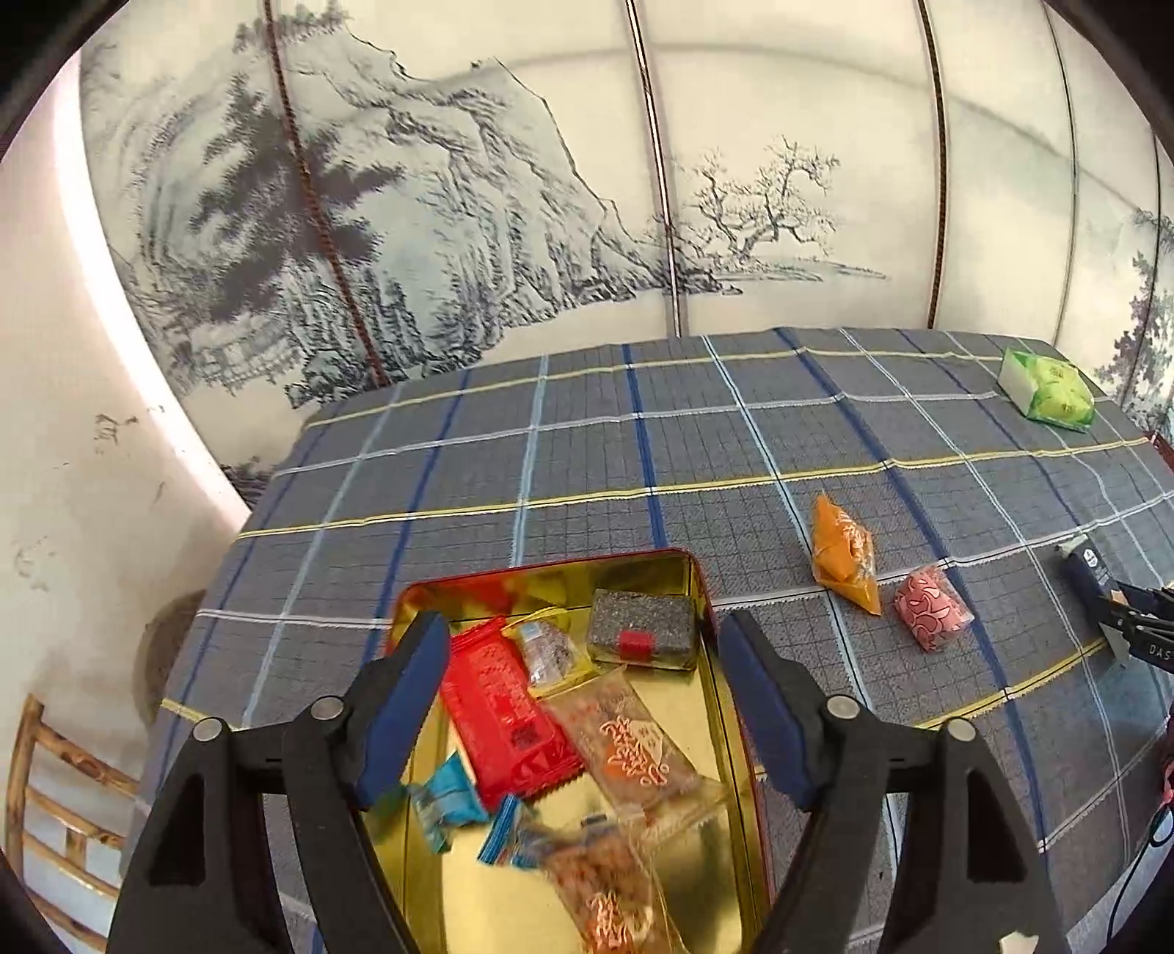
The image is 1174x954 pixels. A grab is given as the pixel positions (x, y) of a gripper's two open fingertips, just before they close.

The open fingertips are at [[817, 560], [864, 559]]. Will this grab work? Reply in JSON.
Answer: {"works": false, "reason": "too_narrow"}

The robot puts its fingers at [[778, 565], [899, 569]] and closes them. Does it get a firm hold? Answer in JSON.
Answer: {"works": true}

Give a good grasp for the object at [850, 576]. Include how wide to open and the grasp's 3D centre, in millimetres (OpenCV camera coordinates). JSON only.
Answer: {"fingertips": [[795, 561], [883, 558]], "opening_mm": 68, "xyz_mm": [171, 40, 264]}

